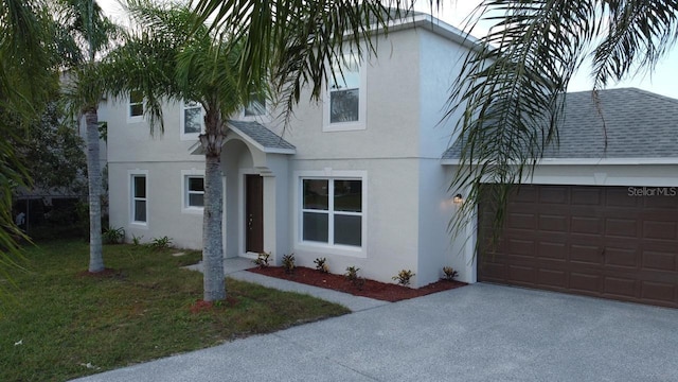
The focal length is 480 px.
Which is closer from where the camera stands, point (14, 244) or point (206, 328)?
point (14, 244)

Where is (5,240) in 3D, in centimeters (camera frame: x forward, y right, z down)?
(160, -112, 17)

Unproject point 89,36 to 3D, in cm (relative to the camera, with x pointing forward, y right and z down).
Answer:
(1017, -532, -329)

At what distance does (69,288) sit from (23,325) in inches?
97.7

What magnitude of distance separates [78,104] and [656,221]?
11.2 m

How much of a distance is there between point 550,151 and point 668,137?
203cm

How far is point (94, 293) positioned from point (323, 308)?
4.61 meters

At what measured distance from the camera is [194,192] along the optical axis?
1476 cm

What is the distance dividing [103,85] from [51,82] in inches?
123

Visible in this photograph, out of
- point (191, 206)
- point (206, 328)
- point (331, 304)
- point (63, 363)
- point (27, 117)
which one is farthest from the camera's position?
point (191, 206)

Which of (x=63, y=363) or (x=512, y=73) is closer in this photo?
(x=512, y=73)

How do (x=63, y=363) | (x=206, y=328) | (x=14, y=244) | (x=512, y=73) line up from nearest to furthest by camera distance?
1. (x=14, y=244)
2. (x=512, y=73)
3. (x=63, y=363)
4. (x=206, y=328)

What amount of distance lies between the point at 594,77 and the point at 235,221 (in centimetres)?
1100

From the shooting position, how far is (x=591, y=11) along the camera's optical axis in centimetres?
287

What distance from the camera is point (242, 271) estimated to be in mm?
11609

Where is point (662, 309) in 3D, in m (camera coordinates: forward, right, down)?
(8.83, 5.99, 2.19)

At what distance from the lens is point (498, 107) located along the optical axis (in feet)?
8.00

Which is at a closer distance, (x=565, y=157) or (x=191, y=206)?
(x=565, y=157)

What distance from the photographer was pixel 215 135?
8273 mm

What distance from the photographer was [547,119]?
302 centimetres

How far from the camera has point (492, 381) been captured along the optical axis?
18.6 feet

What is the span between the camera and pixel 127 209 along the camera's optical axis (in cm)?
1667

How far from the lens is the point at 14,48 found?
355 cm
